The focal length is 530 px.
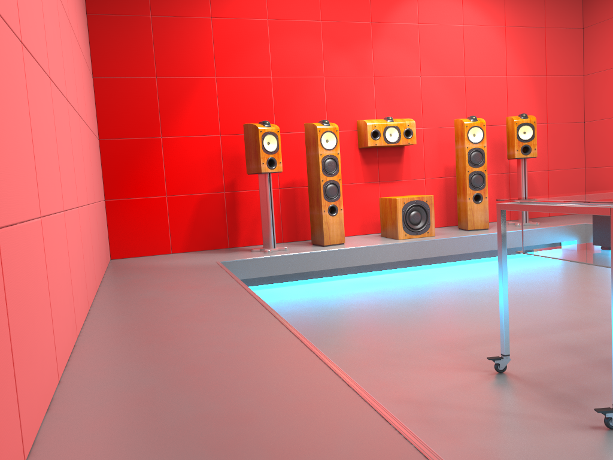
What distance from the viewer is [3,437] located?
3.25 feet

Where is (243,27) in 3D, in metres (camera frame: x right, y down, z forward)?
(-0.55, -1.77, 4.65)

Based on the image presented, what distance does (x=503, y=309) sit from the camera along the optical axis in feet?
6.82

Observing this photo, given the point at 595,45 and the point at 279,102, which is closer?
the point at 279,102

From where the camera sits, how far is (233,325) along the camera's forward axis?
83.9 inches

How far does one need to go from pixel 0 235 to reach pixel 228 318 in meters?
1.24

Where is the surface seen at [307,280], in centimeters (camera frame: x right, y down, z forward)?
(1, 41, 434)

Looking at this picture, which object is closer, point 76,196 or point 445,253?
point 76,196

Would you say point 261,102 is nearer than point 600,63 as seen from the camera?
Yes

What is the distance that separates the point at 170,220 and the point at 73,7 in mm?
1883

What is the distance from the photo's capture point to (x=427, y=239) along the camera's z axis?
445cm

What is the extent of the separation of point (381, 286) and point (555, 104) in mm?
3271

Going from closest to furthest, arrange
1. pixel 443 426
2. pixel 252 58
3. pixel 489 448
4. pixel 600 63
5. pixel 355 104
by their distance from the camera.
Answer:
1. pixel 489 448
2. pixel 443 426
3. pixel 252 58
4. pixel 355 104
5. pixel 600 63

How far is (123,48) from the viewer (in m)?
4.37

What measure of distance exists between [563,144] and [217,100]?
375 centimetres

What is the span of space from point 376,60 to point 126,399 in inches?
170

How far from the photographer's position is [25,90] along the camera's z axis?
4.91 ft

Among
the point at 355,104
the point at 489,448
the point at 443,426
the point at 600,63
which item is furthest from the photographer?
the point at 600,63

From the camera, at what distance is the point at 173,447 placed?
1159mm

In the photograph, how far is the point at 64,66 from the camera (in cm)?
247

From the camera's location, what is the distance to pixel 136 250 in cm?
451

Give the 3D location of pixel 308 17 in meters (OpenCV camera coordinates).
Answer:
(0.02, -1.93, 4.82)

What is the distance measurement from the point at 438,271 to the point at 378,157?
1338 mm
